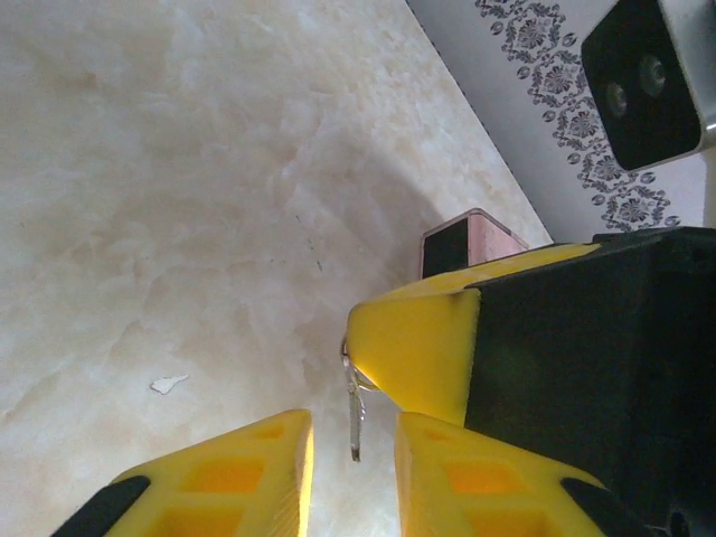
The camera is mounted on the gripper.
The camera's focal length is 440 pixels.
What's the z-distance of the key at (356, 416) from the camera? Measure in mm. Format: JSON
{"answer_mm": 242}
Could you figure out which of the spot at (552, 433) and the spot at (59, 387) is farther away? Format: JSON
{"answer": "spot at (59, 387)"}
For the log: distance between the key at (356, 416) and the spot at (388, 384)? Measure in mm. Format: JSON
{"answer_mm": 148}
